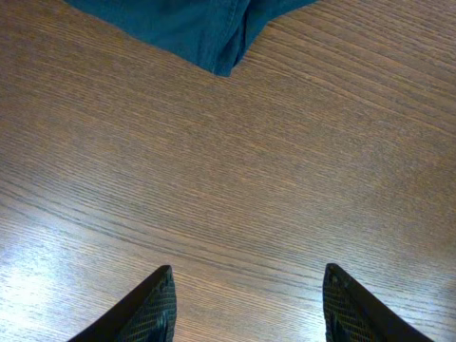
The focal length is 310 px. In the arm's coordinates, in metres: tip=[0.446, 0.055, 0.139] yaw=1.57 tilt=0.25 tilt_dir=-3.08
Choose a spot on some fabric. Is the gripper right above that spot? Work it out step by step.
Fabric: at (207, 29)
Going straight down, the gripper lands at: (254, 176)
Offset right in the picture ≈ -0.027 m
Offset up in the picture ≈ 0.097 m
Picture right, in the arm's axes = (cos(yaw), sin(yaw)) = (cos(1.57), sin(1.57)) = (0.001, 1.000)
Picture up, in the arm's axes = (-sin(yaw), cos(yaw)) = (-1.000, 0.001)
Move = offset right × picture right + offset up × picture up = -0.027 × (0.001, 1.000) + 0.097 × (-1.000, 0.001) = (-0.097, -0.027) m
Goal = tip + move = (0.446, 0.055) + (-0.097, -0.027) = (0.349, 0.028) m
Length of the move = √((-0.097)² + (-0.027)²) = 0.101 m
Lined up (within 0.02 m)? 0.101 ≥ 0.02, so no
